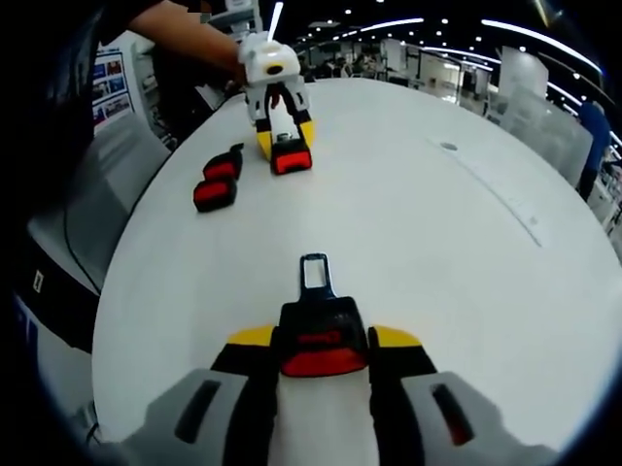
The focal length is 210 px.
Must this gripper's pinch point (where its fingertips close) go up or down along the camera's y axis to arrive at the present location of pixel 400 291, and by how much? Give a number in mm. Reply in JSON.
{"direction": "up", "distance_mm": 22}

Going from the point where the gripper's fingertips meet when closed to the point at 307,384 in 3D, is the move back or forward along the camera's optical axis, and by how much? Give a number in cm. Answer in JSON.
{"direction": "back", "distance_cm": 2.1}

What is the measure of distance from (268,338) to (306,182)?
192mm

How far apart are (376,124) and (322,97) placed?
39.3 centimetres

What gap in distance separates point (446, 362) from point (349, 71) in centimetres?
602.1

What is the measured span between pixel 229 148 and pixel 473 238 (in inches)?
16.89

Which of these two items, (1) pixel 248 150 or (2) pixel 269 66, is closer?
(2) pixel 269 66

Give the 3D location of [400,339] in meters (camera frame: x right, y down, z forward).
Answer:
(0.040, 0.049, 0.085)

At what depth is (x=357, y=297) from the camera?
14.3 centimetres

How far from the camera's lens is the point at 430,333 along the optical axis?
117 mm

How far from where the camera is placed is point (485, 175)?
24.7 centimetres

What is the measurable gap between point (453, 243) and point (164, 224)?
1.112 ft

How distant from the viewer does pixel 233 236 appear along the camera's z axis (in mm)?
192

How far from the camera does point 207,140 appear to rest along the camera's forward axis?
434 millimetres

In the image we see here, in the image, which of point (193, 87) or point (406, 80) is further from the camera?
point (406, 80)

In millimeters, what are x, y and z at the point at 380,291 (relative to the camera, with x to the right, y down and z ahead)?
(46, 39, 144)

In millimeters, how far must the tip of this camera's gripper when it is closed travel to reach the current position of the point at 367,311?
34

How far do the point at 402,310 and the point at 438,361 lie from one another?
4.8cm

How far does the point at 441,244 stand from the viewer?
6.56 inches

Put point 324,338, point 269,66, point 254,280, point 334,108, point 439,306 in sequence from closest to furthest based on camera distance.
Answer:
point 324,338 < point 439,306 < point 254,280 < point 269,66 < point 334,108

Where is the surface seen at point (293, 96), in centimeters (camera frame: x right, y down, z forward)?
(-3.7, -21.3, 25.3)

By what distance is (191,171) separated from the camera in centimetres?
31.2

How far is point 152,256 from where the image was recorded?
0.600 feet

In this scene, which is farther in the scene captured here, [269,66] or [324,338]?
[269,66]

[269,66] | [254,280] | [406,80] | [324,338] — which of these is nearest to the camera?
[324,338]

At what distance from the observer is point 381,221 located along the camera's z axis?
0.19 meters

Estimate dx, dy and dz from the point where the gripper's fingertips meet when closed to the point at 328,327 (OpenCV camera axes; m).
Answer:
(0.001, -0.013, -0.020)
